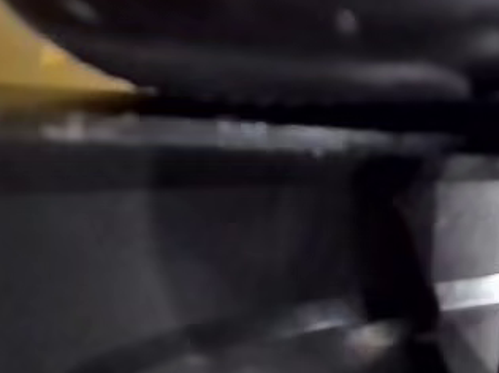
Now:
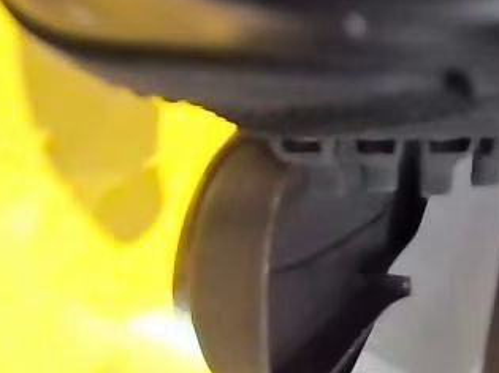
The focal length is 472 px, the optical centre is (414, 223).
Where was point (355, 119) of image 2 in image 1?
on the gripper
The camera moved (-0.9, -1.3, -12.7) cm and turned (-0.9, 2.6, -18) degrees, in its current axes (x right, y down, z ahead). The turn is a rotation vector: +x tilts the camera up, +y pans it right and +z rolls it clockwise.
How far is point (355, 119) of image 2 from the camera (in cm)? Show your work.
In image 1: it moves with the camera, so can't triangulate
Estimated depth: about 7.0 cm
